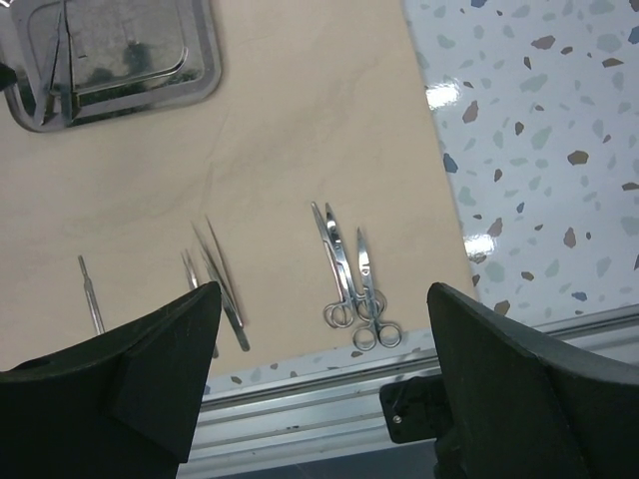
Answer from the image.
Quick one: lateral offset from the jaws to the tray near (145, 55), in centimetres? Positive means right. -19.0
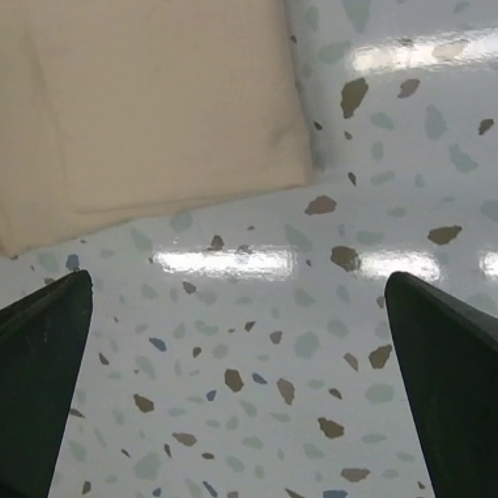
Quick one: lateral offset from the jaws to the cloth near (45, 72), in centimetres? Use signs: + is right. -14.2
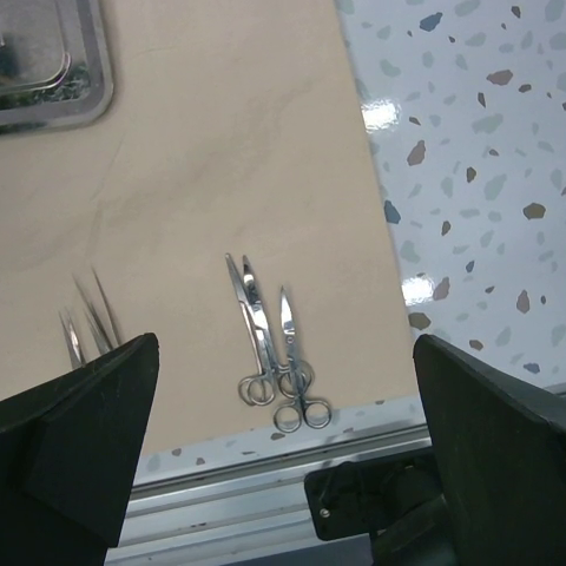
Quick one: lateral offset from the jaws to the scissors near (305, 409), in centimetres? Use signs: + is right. 1.6
